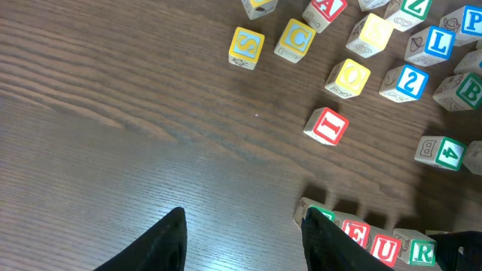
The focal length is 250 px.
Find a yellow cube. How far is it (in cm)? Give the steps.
Pixel: (248, 40)
Endpoints: (231, 44), (260, 53)
Apparent size = √((260 − 231)² + (53 − 44)²) = 30 px
Physical size ≈ 3.0 cm
Distance from the camera = focal length × physical size / apparent size = 250 × 3.0 / 30 = 25.0 cm
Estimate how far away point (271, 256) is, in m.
0.28
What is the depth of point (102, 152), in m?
0.27
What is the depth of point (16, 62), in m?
0.26
